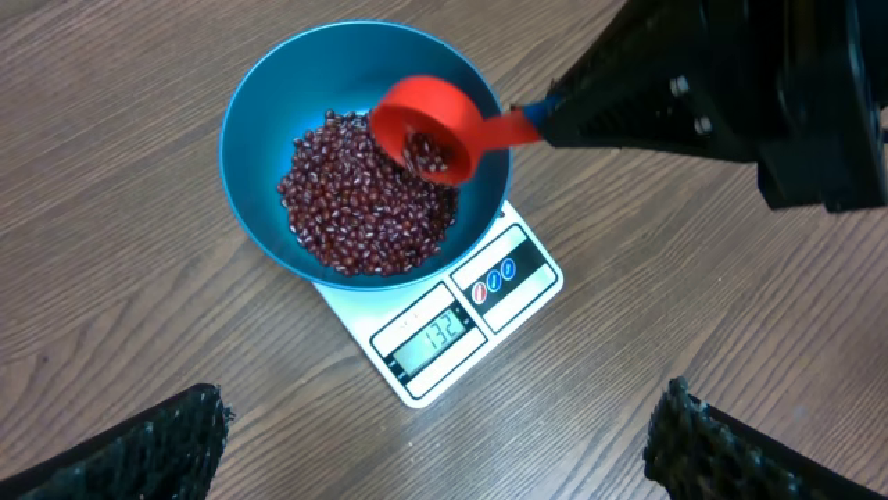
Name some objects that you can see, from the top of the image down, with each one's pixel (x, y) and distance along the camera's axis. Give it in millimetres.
1. blue bowl: [342, 67], 300 mm
2. white digital kitchen scale: [423, 336], 321 mm

